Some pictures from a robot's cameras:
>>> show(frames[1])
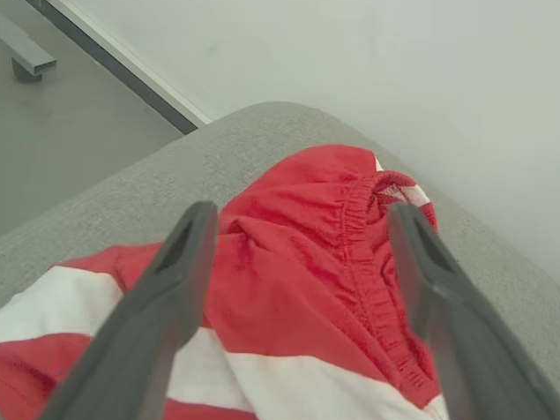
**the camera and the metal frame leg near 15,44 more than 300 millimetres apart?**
yes

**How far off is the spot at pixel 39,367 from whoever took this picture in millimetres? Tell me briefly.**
172 millimetres or so.

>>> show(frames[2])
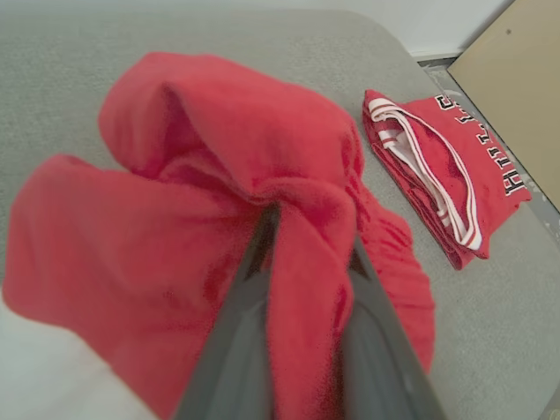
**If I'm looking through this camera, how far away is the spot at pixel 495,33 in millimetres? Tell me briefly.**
Roughly 1202 millimetres.

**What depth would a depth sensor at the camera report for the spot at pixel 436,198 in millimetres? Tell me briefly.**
388 millimetres from the camera.

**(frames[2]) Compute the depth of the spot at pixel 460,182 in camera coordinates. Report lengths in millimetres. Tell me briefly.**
That's 410 millimetres.

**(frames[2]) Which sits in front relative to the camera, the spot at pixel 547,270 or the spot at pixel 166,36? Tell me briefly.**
The spot at pixel 166,36, it seems.

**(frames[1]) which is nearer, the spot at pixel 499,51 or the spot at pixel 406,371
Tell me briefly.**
The spot at pixel 406,371, I think.

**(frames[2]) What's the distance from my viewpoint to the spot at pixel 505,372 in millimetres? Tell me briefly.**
Around 361 millimetres.

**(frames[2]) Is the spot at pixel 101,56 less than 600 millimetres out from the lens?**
yes

